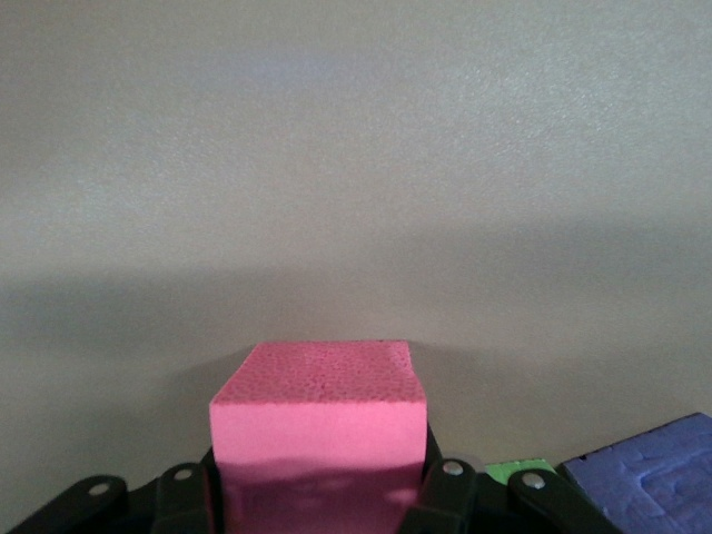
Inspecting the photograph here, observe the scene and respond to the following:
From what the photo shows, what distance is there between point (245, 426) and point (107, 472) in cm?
11.2

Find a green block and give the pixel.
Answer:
(502, 471)

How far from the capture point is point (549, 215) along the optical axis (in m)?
0.167

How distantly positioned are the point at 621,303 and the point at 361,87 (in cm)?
13.4

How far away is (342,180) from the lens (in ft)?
0.538

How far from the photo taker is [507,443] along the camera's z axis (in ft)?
0.595

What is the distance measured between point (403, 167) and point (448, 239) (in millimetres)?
33

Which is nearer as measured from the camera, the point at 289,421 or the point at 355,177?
the point at 289,421

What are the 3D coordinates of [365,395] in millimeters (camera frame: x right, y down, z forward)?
(2, 35, 117)

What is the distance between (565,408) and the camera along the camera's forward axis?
18.0 cm

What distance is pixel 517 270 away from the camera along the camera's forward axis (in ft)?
0.558

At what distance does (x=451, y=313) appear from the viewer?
17.2 cm

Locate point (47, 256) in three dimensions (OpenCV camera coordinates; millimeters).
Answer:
(-122, -5, 167)

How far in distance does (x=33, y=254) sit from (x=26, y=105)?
5.6 centimetres

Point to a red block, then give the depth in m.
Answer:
(319, 423), 0.113 m

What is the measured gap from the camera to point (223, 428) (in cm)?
11.4

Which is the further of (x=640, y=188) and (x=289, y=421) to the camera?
(x=640, y=188)

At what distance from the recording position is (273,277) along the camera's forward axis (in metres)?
0.169
